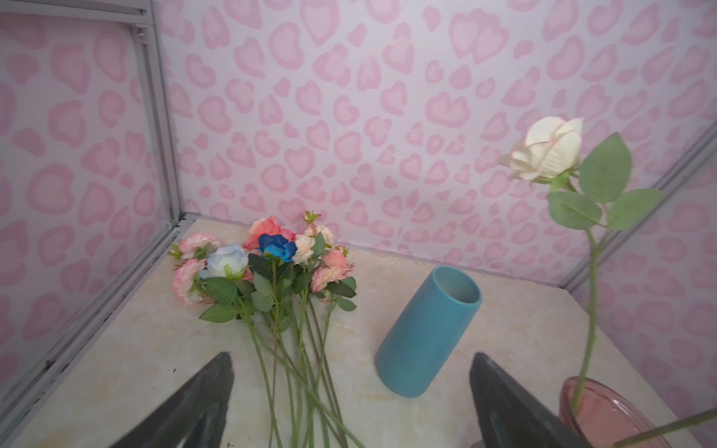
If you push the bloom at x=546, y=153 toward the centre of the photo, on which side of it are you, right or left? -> Right.
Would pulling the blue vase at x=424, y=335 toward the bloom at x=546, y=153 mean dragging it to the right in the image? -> Yes.
